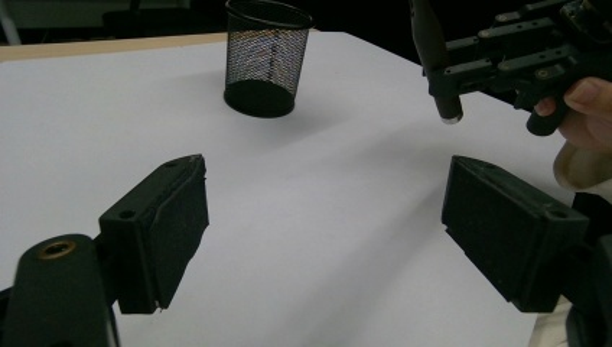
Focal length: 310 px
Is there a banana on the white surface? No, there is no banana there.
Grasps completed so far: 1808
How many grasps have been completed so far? 1808 grasps
Of pixel (x=432, y=213) and pixel (x=442, y=133), which is a longer way from the camera? pixel (x=442, y=133)
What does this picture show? A black mesh holder stands on a white surface beyond two dark gripper jaws, with a hand and another dark mechanical device at the right.
Please tell me the depth of pixel (x=530, y=194) as seen from the camera. around 7.5cm
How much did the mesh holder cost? The photo can't show that.
Determine whether pixel (x=156, y=120) is positioned at a distance of less than 14cm from the camera. no
I'd like the distance from the camera to the cup at pixel (x=264, y=58). around 30.2cm
